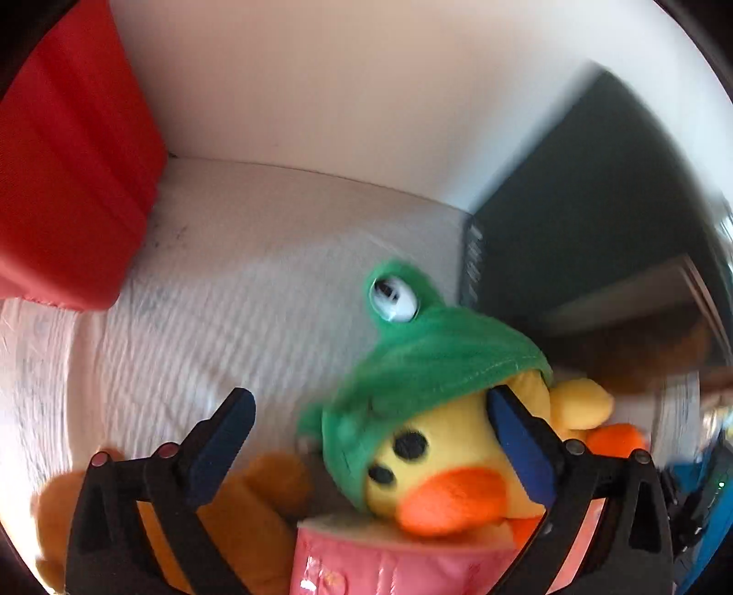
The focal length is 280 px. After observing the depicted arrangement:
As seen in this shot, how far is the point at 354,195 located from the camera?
199mm

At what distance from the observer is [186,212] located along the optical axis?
0.577ft

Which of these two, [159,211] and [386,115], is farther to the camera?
[159,211]

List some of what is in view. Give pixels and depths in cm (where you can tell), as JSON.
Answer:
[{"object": "black box", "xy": [573, 229], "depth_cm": 10.4}, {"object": "yellow duck plush", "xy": [440, 440]}, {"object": "brown bear plush", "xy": [248, 499]}, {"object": "red case", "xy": [69, 183]}, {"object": "pink tissue pack", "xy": [390, 563]}]

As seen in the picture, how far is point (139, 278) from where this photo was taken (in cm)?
15.8

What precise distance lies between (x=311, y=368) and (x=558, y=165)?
0.19 m

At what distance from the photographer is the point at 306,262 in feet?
0.59

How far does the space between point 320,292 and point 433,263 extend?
0.08m

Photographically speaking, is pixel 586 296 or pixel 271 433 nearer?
pixel 586 296

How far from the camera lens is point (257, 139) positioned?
0.17 meters

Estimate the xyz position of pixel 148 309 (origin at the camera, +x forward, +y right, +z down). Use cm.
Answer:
(15.5, -15.2, 0.0)

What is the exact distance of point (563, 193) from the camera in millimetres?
109

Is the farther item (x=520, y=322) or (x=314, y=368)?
(x=314, y=368)

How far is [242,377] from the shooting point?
15.7 cm

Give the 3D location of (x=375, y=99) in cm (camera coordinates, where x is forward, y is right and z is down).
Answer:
(13.2, 0.6, -12.4)

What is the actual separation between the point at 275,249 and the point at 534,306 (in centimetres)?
16.2

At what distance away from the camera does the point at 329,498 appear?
0.14m
